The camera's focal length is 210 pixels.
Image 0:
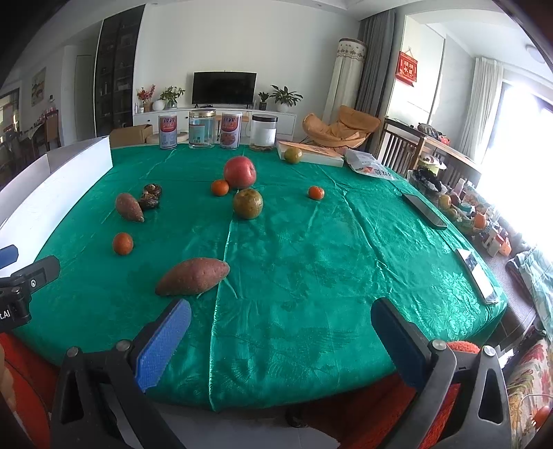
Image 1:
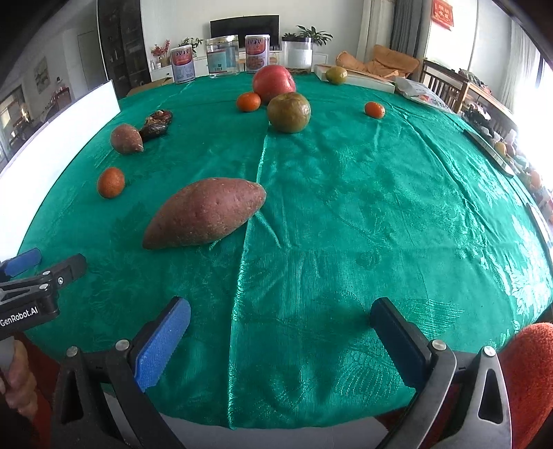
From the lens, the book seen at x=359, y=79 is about 40.4cm away.
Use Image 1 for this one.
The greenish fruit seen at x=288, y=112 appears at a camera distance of 19.5cm.
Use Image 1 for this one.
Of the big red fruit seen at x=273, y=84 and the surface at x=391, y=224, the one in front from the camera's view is the surface at x=391, y=224.
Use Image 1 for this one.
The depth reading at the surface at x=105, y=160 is 21.5cm.
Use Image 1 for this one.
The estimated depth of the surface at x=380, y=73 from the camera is 132.4cm.
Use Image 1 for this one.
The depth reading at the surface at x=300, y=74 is 44.9cm.
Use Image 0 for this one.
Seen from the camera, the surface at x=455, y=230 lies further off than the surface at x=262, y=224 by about 12.1cm.
